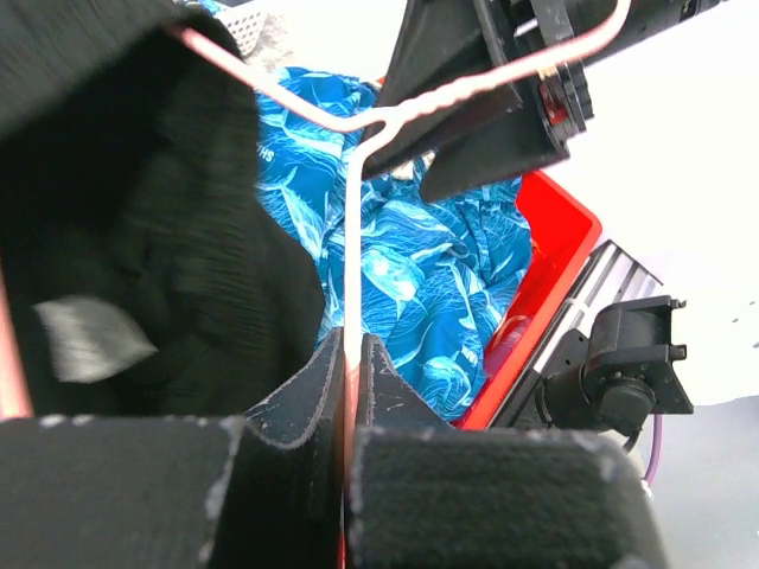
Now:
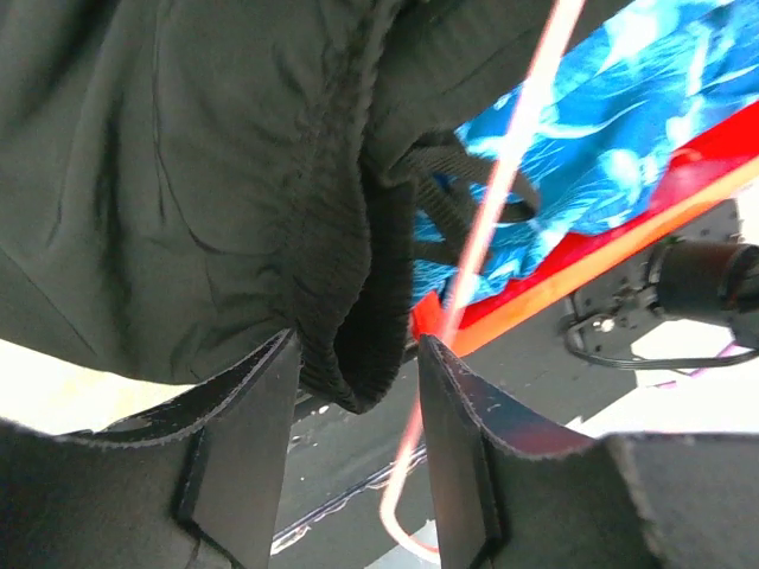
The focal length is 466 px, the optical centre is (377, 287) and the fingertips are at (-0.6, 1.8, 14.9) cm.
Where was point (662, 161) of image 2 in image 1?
[474, 346]
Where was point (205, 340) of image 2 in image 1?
out of view
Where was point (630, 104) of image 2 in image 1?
[426, 327]
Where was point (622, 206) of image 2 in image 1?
[461, 390]
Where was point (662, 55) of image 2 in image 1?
[430, 289]
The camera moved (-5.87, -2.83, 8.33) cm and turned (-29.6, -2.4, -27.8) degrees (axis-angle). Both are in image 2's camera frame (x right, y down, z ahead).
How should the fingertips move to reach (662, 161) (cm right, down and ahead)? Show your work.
Same point in image 1: (474, 346)
Lens distortion: small
Corrected for the turn = (474, 346) rotated by (29.6, 2.4, 27.8) degrees = (518, 153)
Shift in x = 518 - 662 = -144 px
Pixels from centre = 518 - 377 = 141 px
Depth = (focal length · move right - pixels from centre · move ahead) / shift = (466 · (-5.87) - 141 · 8.33) / (-144) = (-2735.42 - 1174.53) / (-144) = -3909.95 / (-144) = 27.2 cm
Right of the camera ≈ 16.8 cm
Down from the camera ≈ -7.4 cm
Offset = (right, down, depth) - fingertips = (16.8, -7.4, 27.2) - (-0.6, 1.8, 14.9) = (17.4, -9.2, 12.3) cm
Between the fingers? no
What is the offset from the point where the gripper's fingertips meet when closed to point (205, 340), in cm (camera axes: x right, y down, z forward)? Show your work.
Same point in image 1: out of view, so can't triangulate
Depth by eye ≈ 21.2 cm
Right of the camera = (x - centre x) · depth / focal length = (205 - 377) · 21.2 / 466 = -7.8 cm
Down from the camera = (y - centre y) · depth / focal length = (340 - 287) · 21.2 / 466 = 2.4 cm
Offset = (right, down, depth) - fingertips = (-7.8, 2.4, 21.2) - (-0.6, 1.8, 14.9) = (-7.2, 0.6, 6.3) cm
Between the fingers? no
